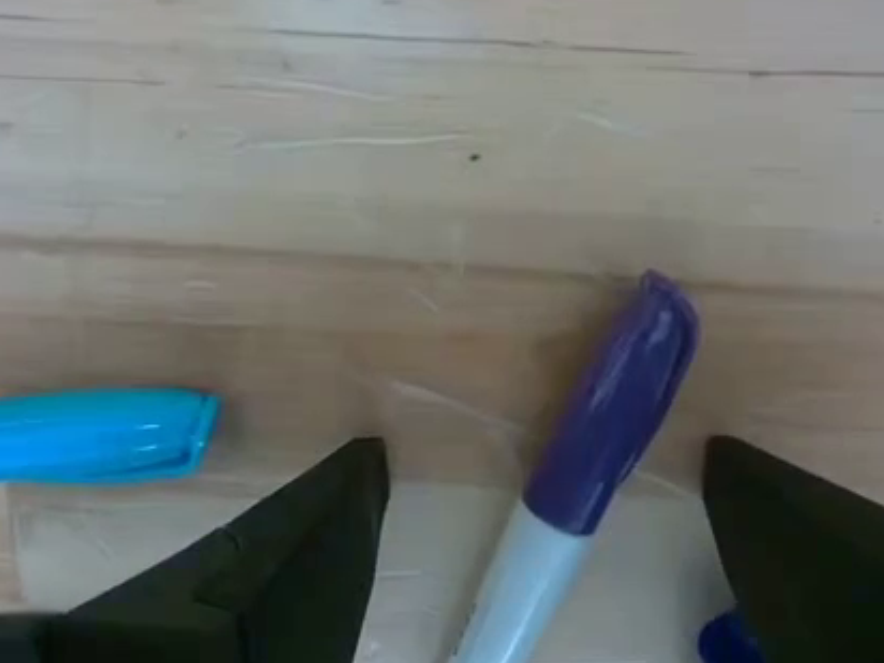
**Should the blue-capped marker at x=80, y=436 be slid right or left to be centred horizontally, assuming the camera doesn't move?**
right

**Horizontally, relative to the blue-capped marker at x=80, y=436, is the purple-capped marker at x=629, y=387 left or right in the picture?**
right

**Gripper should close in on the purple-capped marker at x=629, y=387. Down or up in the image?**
up

